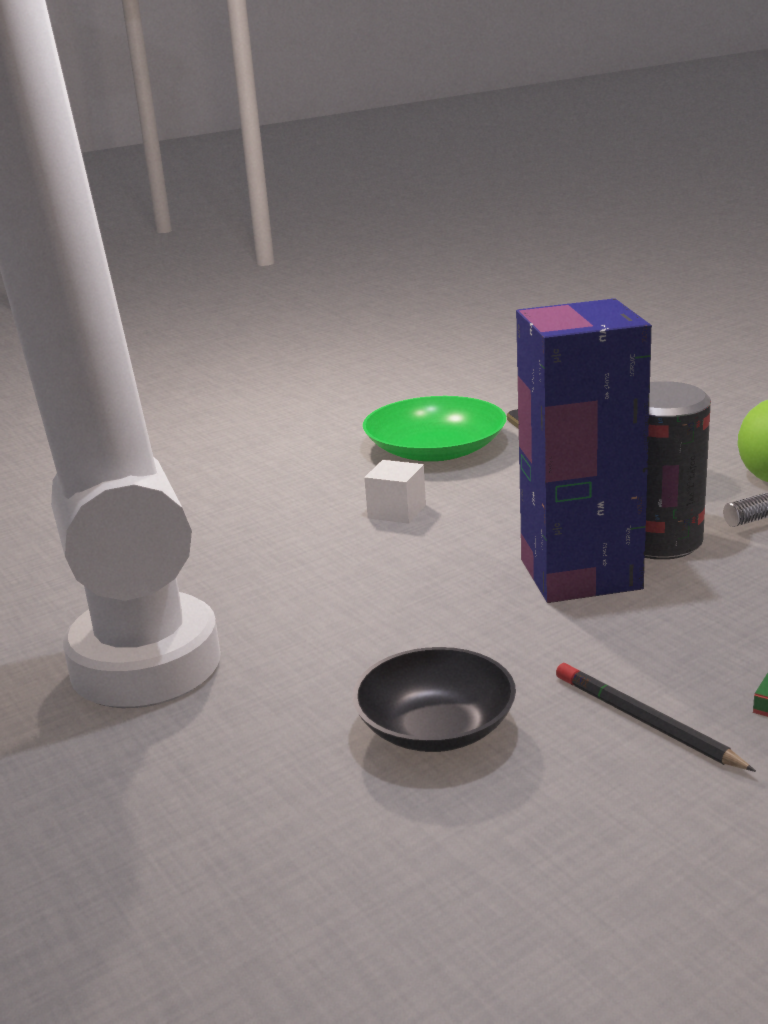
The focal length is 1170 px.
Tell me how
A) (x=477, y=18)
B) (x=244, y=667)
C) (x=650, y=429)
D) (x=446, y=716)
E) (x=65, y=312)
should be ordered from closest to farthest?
(x=65, y=312) → (x=446, y=716) → (x=244, y=667) → (x=650, y=429) → (x=477, y=18)

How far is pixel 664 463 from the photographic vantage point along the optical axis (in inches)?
33.37

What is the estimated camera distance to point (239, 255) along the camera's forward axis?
1926 mm

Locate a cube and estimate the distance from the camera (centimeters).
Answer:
[395,491], 96.4 centimeters

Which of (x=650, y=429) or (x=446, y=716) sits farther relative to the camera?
(x=650, y=429)

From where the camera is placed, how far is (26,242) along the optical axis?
2.098ft

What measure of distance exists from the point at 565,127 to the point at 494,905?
8.995 ft

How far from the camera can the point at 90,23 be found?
3121 millimetres

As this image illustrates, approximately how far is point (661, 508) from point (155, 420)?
1.941ft

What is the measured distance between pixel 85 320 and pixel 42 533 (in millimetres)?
382

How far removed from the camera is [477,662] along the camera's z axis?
735mm

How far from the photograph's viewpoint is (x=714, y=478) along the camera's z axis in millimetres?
1011

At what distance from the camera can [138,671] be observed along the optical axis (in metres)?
0.738

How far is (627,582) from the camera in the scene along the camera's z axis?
84.1 cm

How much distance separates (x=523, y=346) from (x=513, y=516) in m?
0.201

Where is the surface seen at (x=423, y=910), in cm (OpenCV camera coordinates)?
(2.0, 19.7, 57.7)

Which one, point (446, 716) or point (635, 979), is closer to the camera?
point (635, 979)

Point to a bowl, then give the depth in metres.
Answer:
(434, 427), 1.150 metres

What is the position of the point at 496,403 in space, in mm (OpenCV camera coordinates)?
(117, -113, 1215)
